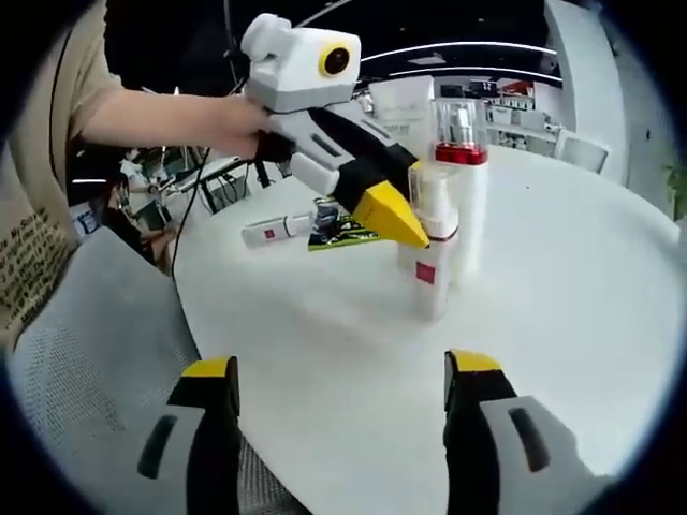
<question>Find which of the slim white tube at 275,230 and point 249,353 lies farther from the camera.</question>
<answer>slim white tube at 275,230</answer>
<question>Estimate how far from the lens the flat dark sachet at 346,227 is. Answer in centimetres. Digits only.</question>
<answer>33.1</answer>
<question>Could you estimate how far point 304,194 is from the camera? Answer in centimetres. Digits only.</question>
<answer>52.4</answer>
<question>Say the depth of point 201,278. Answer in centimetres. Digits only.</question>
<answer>31.0</answer>
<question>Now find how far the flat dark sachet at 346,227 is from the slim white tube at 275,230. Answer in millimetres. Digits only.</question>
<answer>113</answer>
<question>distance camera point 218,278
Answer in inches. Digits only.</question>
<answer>11.8</answer>
